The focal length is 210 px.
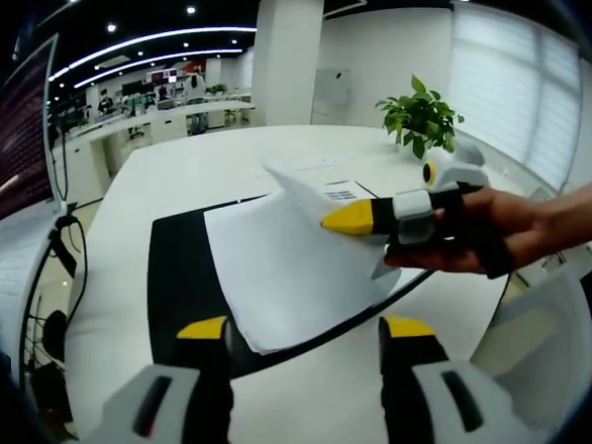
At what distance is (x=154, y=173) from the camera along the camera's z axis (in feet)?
1.787

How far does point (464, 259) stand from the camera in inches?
5.90

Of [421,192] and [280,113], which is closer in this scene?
[421,192]

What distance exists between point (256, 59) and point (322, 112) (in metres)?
1.530

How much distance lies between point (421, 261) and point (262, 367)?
189 mm

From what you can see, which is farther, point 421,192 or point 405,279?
point 405,279

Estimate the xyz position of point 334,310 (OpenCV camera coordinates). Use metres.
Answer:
(0.046, 0.105, 0.235)

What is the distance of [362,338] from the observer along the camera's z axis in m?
0.210

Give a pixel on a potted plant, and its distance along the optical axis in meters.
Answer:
[419,111], 0.717 meters

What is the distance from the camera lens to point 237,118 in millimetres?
4597

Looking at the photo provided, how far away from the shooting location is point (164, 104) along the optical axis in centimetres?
290.8

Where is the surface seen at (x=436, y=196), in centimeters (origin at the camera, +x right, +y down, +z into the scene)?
(12.2, -2.3, 15.4)

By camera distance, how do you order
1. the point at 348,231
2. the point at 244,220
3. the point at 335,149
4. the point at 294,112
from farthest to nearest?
1. the point at 294,112
2. the point at 335,149
3. the point at 244,220
4. the point at 348,231

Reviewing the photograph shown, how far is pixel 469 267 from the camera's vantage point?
14.6 centimetres

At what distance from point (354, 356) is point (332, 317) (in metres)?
0.054

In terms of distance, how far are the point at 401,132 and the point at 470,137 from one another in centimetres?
174.6

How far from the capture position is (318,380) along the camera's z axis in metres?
0.170

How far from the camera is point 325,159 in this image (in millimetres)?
673
